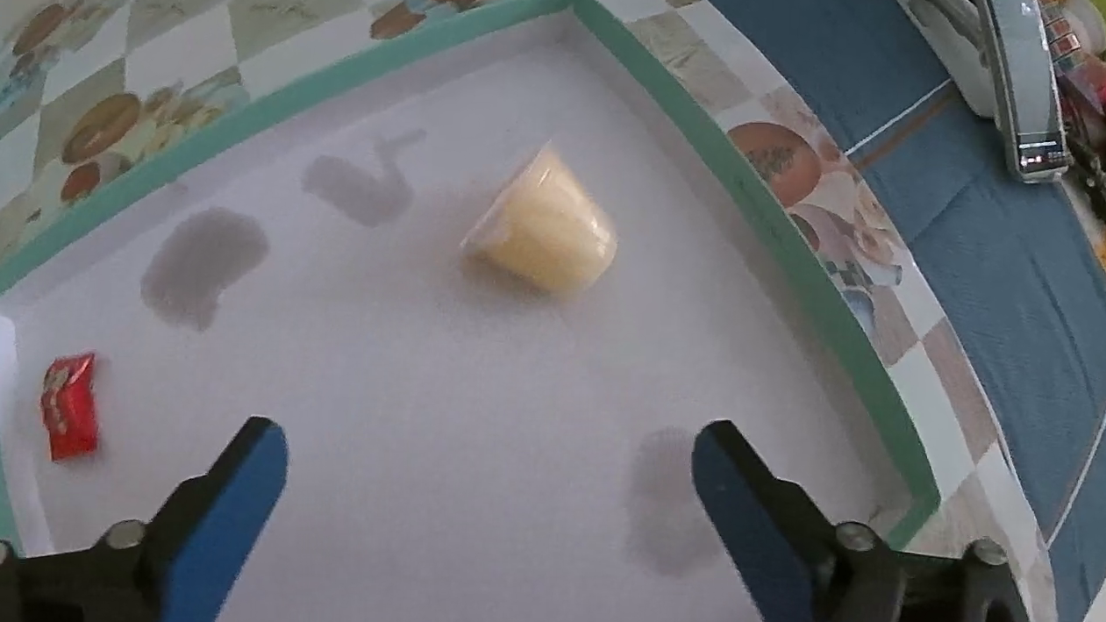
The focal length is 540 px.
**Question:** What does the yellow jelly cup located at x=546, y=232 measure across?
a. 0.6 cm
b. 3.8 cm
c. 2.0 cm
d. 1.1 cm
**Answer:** b

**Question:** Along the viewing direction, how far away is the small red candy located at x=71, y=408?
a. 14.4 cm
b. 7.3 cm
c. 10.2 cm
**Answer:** a

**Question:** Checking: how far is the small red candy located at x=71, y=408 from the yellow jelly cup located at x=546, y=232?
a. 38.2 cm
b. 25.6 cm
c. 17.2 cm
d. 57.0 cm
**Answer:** c

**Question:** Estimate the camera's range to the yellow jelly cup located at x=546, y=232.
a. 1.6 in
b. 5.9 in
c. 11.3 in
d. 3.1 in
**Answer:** b

